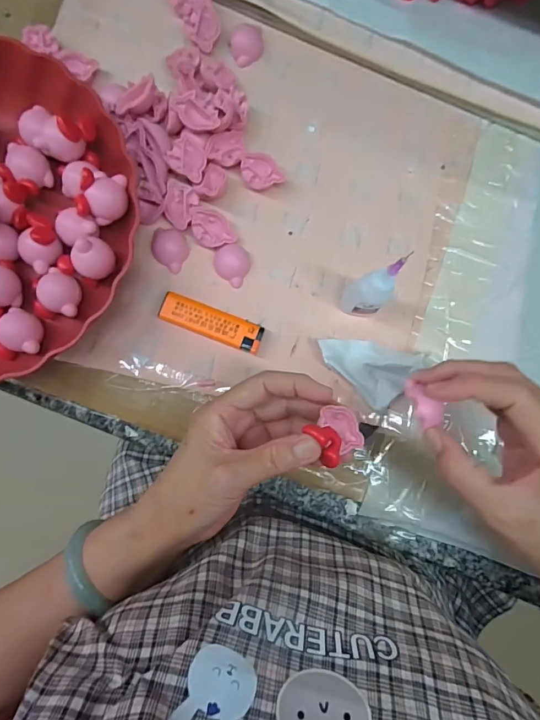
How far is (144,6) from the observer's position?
355mm

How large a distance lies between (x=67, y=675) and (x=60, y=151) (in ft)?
1.063

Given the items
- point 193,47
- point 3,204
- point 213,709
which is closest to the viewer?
point 213,709

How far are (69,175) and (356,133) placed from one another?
0.765 feet

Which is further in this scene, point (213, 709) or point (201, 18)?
point (201, 18)

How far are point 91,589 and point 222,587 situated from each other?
87mm

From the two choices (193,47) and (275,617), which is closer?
(275,617)

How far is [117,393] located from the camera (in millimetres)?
313

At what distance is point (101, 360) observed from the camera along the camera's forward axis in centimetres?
31.3

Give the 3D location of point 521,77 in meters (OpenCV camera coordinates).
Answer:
(0.207, -0.232, 0.331)

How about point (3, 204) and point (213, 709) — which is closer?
point (213, 709)

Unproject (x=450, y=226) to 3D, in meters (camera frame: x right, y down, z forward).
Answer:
(0.151, -0.112, 0.336)

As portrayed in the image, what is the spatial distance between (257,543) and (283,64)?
0.388m

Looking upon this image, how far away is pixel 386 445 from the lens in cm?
31.6

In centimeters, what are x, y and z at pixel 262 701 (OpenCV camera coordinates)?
(-0.3, 15.9, 18.1)

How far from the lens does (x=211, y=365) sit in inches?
12.52

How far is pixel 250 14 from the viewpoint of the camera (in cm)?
34.1

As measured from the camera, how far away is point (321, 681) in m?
0.191

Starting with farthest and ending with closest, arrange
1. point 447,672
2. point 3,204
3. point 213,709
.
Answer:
1. point 3,204
2. point 447,672
3. point 213,709

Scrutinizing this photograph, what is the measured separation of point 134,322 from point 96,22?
26.2cm

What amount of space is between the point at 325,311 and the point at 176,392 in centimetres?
13.5

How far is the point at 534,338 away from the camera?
32.6cm

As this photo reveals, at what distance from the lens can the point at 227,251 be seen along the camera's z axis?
0.318 metres
